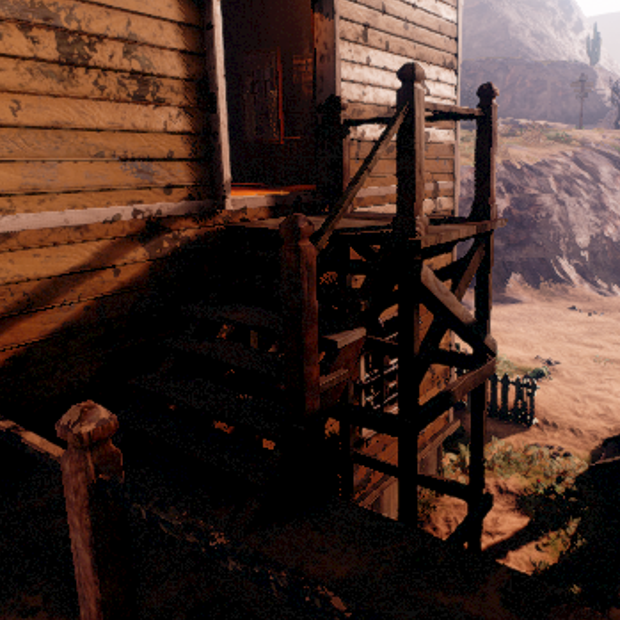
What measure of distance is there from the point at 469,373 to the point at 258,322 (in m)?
2.15

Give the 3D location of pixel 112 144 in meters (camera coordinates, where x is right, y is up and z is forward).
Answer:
(-1.44, 1.24, 4.28)

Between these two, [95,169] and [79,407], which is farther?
[95,169]

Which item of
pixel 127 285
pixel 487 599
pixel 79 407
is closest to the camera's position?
pixel 79 407

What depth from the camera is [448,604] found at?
8.63ft

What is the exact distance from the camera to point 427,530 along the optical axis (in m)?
8.51

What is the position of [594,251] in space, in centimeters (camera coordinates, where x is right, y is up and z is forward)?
(1257, 263, 2400)

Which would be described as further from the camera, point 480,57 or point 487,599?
point 480,57

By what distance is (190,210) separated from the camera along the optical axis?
489 cm

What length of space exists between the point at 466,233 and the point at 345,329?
1.39 metres

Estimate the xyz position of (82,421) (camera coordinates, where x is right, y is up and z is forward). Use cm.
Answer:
(-74, -36, 198)

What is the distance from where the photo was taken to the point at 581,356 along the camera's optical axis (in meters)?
15.2

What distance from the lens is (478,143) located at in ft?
15.9

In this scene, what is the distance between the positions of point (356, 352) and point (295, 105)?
759cm

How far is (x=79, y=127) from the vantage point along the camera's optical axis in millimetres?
4060

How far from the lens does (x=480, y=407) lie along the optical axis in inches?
216

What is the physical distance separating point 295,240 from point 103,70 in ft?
7.31

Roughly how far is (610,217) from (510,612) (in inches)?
1046

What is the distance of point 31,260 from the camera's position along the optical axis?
3.98 meters

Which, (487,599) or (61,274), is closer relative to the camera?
(487,599)

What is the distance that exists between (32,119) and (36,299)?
3.91ft

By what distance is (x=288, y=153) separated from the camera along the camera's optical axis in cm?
1056

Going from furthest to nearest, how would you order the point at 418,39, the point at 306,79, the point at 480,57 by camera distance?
1. the point at 480,57
2. the point at 306,79
3. the point at 418,39
